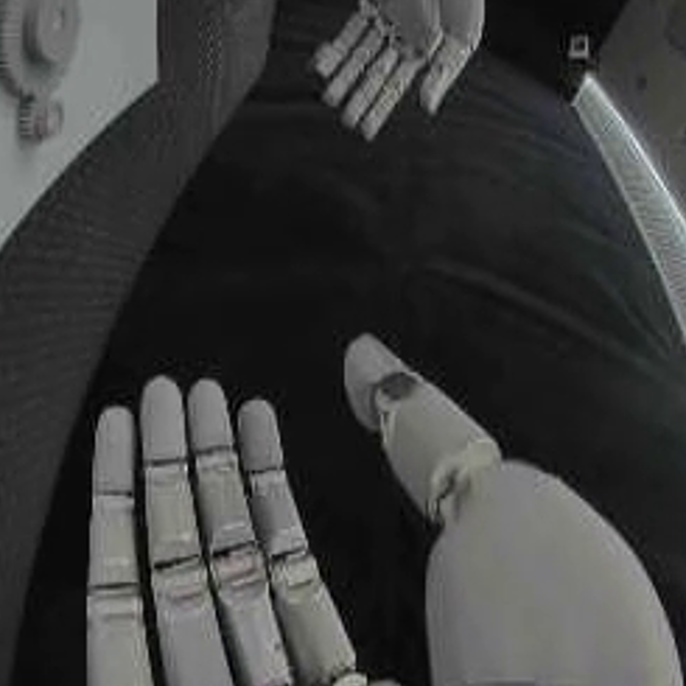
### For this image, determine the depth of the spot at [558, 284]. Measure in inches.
About 42 inches

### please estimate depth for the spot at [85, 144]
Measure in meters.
About 0.21 meters

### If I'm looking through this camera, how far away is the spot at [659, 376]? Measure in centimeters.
About 101 centimeters

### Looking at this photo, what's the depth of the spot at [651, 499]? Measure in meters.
About 0.76 meters

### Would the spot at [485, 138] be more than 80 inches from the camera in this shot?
No

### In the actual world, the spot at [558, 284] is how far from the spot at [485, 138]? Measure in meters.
About 0.63 meters

